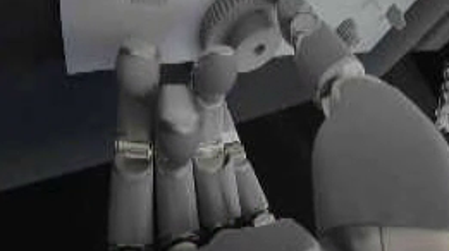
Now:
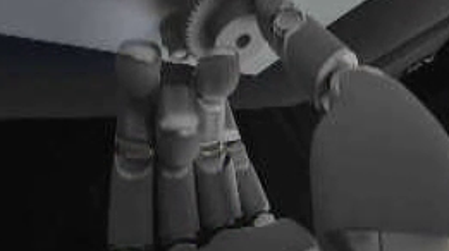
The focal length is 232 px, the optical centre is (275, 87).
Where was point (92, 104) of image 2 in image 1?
[268, 106]
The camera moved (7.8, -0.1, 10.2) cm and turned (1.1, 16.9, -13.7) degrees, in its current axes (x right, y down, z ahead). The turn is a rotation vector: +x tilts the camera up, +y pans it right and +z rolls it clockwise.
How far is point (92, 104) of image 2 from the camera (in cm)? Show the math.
Match in image 1: (268, 106)
Lens distortion: too large to triangulate
Depth by eye ≈ 18.5 cm
